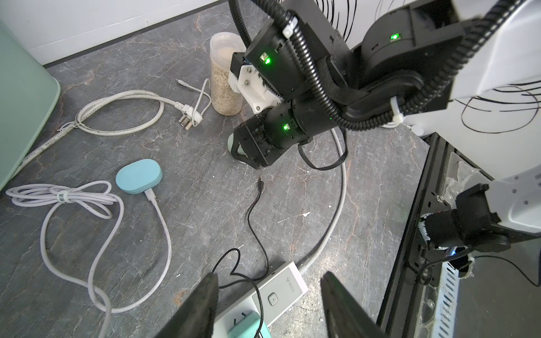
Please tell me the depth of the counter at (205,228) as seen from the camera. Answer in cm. 30.2 cm
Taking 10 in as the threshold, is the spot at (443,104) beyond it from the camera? No
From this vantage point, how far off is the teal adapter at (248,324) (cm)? 23.3 cm
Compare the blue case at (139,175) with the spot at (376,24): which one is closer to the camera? The spot at (376,24)
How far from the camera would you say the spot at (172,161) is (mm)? 331 mm
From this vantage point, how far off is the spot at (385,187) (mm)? 431 mm
